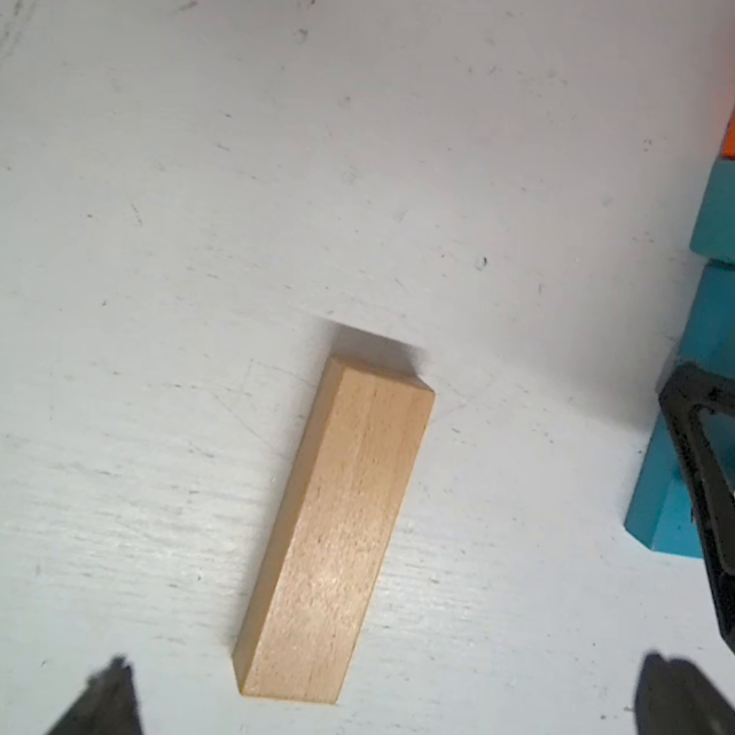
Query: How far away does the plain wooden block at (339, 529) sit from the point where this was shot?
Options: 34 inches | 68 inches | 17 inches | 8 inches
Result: 8 inches
